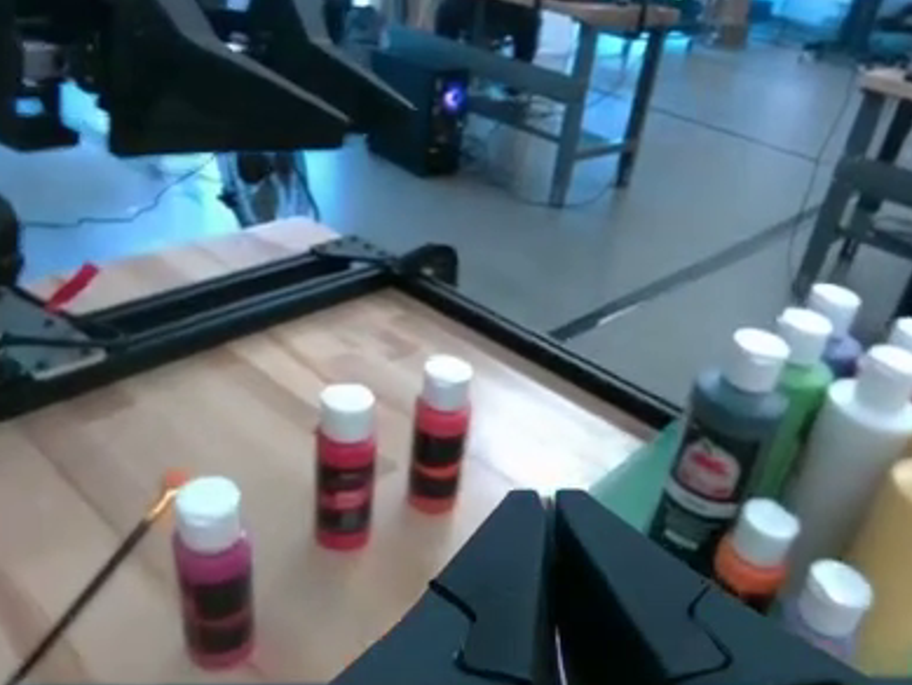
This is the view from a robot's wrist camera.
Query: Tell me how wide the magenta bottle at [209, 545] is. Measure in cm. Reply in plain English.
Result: To grasp the magenta bottle at [209, 545], the gripper must open about 3.2 cm.
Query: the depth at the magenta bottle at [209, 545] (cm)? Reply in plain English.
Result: The magenta bottle at [209, 545] has a depth from the camera of 32.9 cm.
